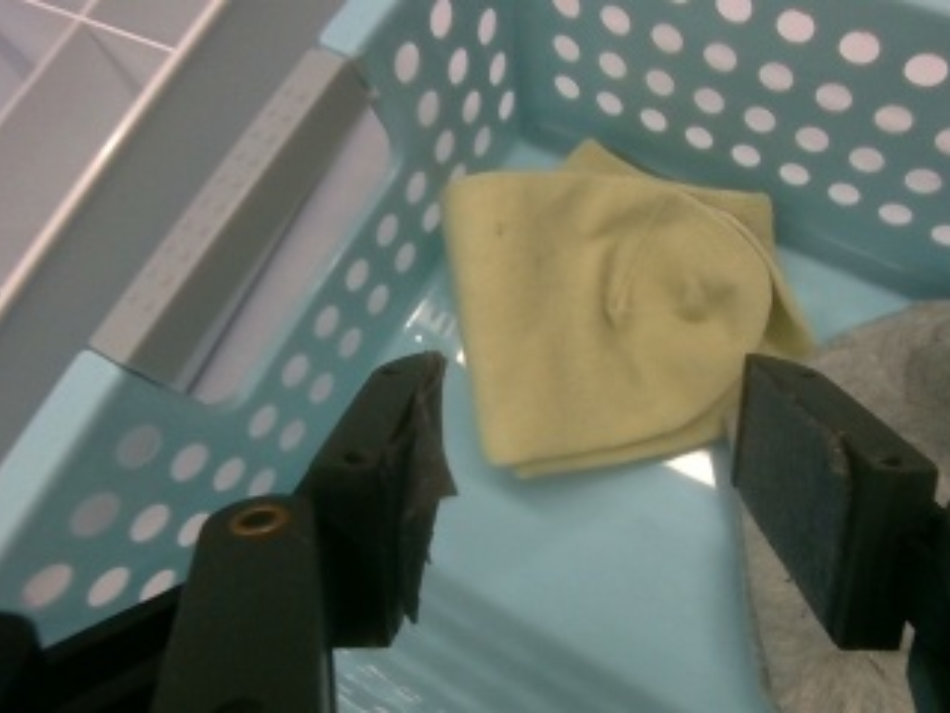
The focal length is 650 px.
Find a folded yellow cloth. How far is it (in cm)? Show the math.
Location: (616, 319)
Edge pixels: (462, 329), (777, 270)
Size in the image = √((777 - 462)² + (329 - 270)²) = 320 px
Actual size ≈ 8.6 cm
Distance from the camera = focal length × actual size / size in the image = 650 × 8.6 / 320 = 17.5 cm
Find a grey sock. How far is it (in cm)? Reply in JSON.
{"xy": [939, 402], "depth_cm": 15.1}
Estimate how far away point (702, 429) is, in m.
0.178
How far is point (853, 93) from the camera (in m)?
0.156
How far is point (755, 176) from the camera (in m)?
0.195
